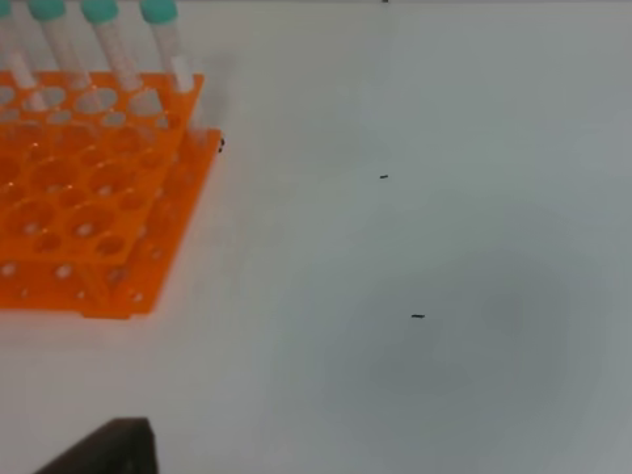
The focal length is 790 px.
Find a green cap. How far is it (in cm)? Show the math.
Pixel: (100, 9)
Edge pixels: (83, 13), (115, 2)
Size in pixels = √((115 - 83)² + (13 - 2)²) = 34 px
True size ≈ 2.0 cm
Distance from the camera = focal length · true size / size in pixels = 790 · 2.0 / 34 = 46.5 cm
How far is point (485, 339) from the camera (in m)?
0.452
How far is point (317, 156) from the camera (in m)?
0.565
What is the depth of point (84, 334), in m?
0.470
